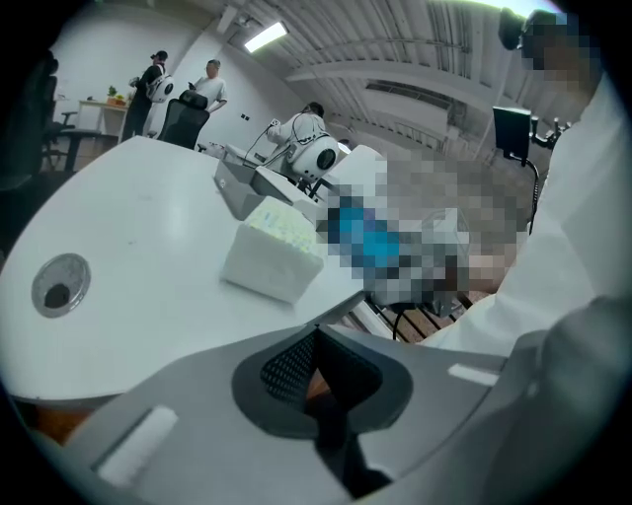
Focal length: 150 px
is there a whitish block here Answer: Yes.
